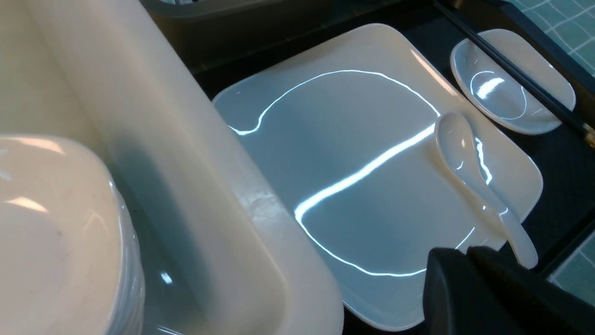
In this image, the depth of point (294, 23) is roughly 16 inches.
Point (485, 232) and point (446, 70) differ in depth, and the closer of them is point (485, 232).
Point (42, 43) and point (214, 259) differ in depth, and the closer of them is point (214, 259).
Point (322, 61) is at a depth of 16 inches.
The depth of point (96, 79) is 11 inches.
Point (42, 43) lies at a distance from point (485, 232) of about 16 inches.
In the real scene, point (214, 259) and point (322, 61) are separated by 10 inches, point to point.
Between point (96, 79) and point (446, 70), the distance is 14 inches.
